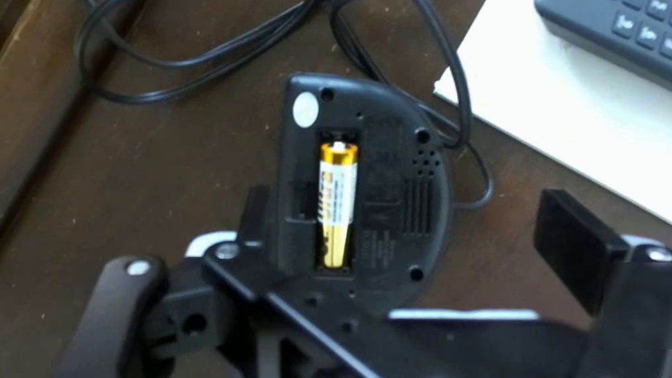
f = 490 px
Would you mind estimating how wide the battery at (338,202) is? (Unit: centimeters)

Around 1.4 cm across.

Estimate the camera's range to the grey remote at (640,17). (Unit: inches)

About 7.2 in.

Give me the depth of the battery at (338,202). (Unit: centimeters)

About 18.9 cm.

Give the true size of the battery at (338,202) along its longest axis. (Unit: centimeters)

I'd put the battery at (338,202) at 5.0 cm.

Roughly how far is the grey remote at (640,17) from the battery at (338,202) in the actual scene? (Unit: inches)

Close to 5.2 in.

